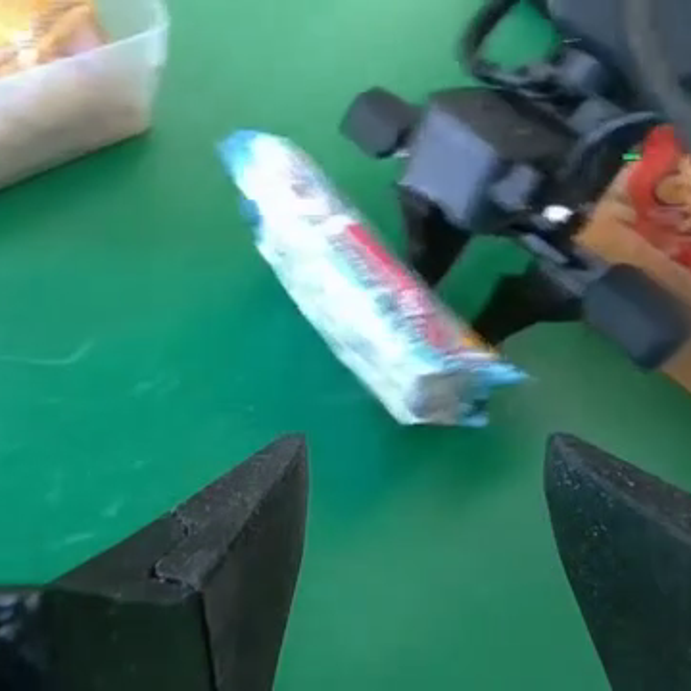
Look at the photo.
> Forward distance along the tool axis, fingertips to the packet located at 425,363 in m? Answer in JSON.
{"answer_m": 0.112}
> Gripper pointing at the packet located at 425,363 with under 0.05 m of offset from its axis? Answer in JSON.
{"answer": true}
